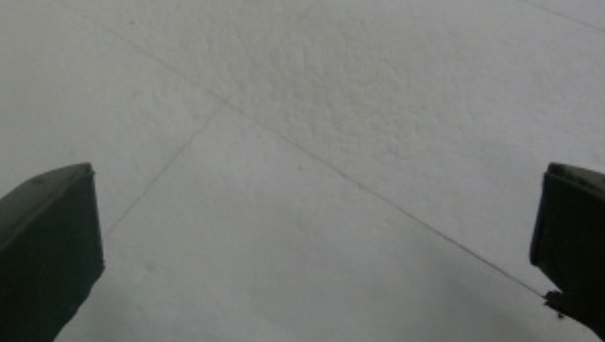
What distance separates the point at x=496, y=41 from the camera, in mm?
157 mm.

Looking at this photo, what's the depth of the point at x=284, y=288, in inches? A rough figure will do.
5 in.

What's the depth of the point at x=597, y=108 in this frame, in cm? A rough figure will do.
14 cm.

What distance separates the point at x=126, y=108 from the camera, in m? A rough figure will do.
0.15 m.

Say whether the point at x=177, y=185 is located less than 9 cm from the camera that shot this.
No.

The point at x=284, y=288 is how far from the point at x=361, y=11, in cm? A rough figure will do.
11 cm.

